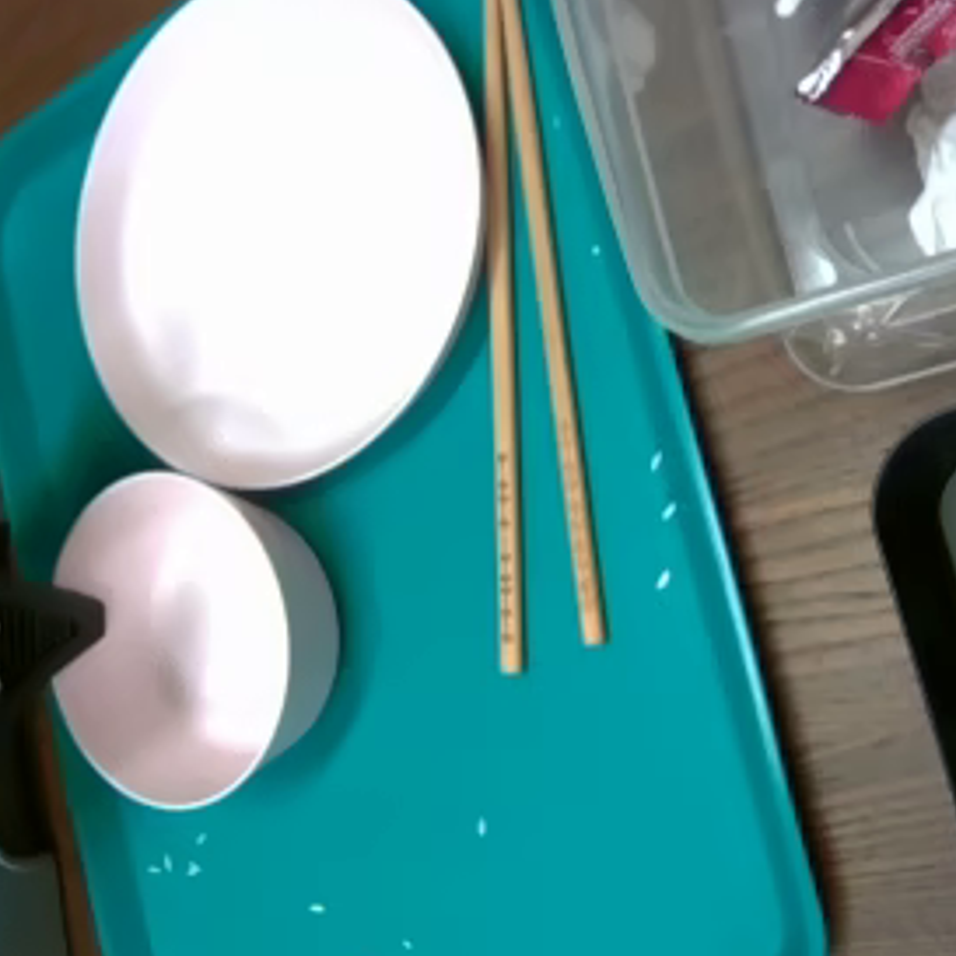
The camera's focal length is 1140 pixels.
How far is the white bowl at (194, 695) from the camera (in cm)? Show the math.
Physical size ≈ 12.2 cm
Edges: (192, 808), (201, 486)
Size in pixels = sqrt((201 - 192)^2 + (808 - 486)^2) = 322 px
Depth = focal length * physical size / size in pixels = 1140 * 12.2 / 322 = 43.2 cm
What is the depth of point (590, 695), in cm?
37.1
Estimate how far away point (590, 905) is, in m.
0.375
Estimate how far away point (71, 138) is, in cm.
48.2
